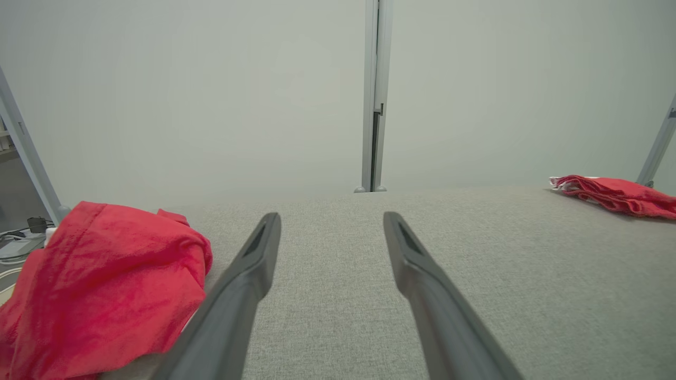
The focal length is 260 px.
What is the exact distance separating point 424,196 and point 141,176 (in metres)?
0.802

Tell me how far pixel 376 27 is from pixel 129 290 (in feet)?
2.497

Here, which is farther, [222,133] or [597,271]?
[222,133]

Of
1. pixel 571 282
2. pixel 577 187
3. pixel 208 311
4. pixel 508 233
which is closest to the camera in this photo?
pixel 208 311

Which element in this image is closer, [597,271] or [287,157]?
[597,271]

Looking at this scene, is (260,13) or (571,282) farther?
(260,13)

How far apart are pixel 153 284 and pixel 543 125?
1.074 meters

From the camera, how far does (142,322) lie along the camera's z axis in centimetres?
19.7

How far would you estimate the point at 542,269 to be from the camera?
0.286 meters

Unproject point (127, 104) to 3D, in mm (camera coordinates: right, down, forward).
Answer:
(-567, -262, 675)

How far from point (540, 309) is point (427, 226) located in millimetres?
164

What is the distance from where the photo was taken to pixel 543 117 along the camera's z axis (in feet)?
2.669

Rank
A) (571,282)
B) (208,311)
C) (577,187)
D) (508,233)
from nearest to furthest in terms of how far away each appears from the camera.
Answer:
(208,311) < (571,282) < (508,233) < (577,187)

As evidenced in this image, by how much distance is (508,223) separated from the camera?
0.378 meters

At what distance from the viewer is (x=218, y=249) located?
13.23 inches

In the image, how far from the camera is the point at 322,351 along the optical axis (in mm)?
213

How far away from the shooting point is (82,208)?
0.680ft

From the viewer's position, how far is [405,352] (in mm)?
211

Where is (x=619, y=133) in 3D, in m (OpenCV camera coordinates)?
(0.988, -0.238, 0.858)

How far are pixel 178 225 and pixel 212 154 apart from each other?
566mm

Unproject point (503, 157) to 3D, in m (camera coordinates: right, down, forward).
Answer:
(0.555, -0.150, 0.861)

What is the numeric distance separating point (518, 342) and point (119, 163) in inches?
38.53

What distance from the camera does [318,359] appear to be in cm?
20.7
